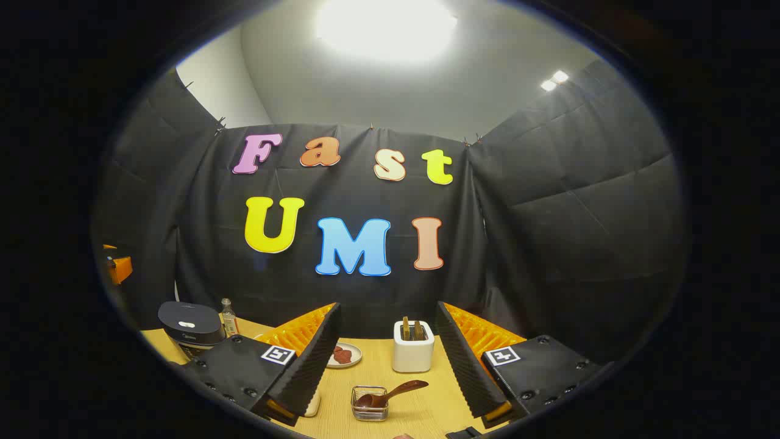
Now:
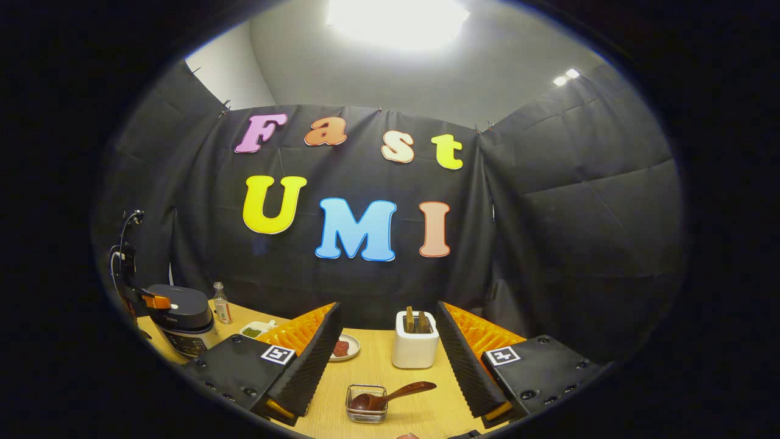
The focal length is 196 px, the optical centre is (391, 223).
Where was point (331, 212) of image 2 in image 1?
[328, 231]
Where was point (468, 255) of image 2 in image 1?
[461, 267]
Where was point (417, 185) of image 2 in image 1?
[409, 202]
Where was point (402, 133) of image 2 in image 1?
[393, 151]
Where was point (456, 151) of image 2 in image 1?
[446, 166]
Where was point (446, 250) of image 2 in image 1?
[439, 262]
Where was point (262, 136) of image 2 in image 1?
[259, 157]
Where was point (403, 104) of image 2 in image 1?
[394, 118]
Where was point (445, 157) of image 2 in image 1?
[436, 173]
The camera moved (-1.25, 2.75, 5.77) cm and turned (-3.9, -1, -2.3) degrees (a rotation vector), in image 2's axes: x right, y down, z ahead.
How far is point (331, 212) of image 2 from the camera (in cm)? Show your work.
In image 1: (328, 231)
Lens distortion: small
With the camera's turn undone = (328, 231) rotated by (3.9, 1, 2.3) degrees = (332, 215)
Disparity in y = 215 − 212 = 3 px, too small to triangulate
Depth by eye ≈ 92.1 cm
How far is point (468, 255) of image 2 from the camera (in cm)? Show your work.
In image 1: (461, 267)
Lens distortion: too large to triangulate
Depth by eye ≈ 100.4 cm
